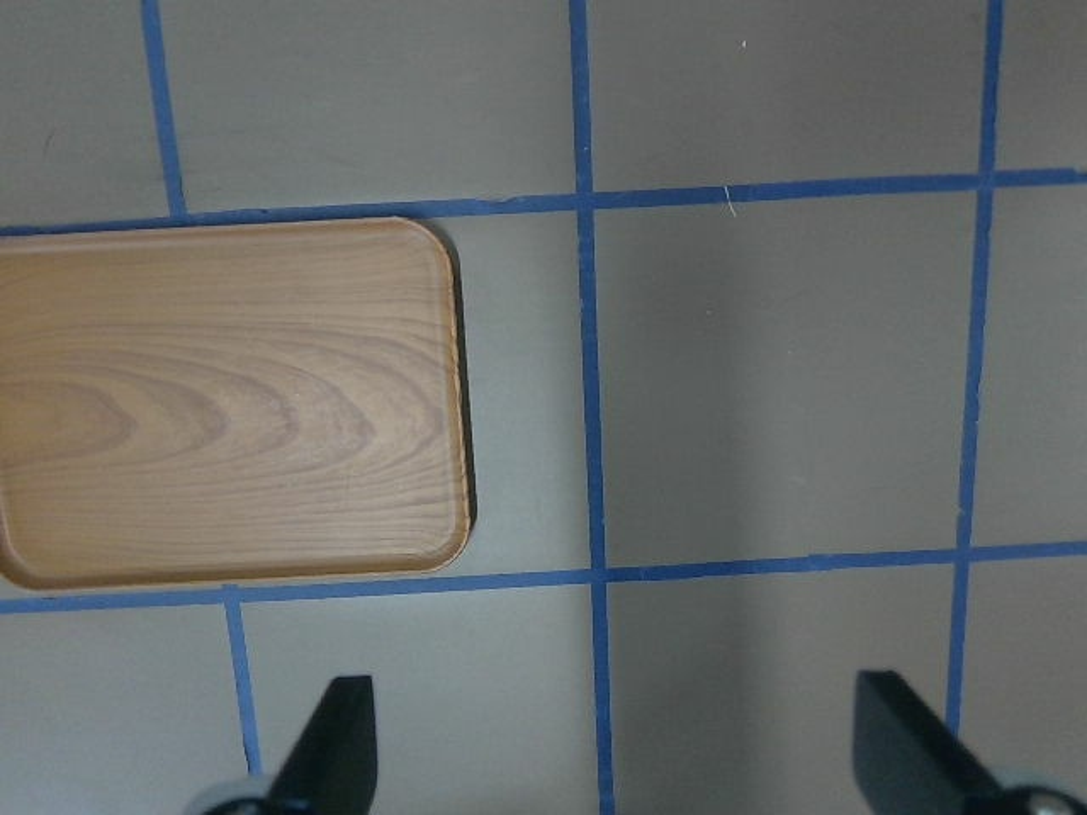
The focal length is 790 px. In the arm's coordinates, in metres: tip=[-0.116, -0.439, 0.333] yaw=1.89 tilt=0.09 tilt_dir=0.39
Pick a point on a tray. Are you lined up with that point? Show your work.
Tray: pixel (231, 398)
Going straight down, the gripper lands at: (564, 397)
Gap right in the image ≈ -0.207 m
Gap up in the image ≈ 0.003 m
Image right, in the arm's axes = (cos(yaw), sin(yaw)) = (cos(1.89), sin(1.89)) = (-0.314, 0.949)
Image up, in the arm's axes = (-sin(yaw), cos(yaw)) = (-0.949, -0.314)
Move = gap right * image right + gap up * image up = -0.207 * (-0.314, 0.949) + 0.003 * (-0.949, -0.314) = (0.062, -0.197) m
New position = tip + move = (-0.116, -0.439) + (0.062, -0.197) = (-0.054, -0.636) m
Length of the move = sqrt(0.062^2 + (-0.197)^2) = 0.207 m
Lined up (within 0.02 m)? 0.207 >= 0.02, so no
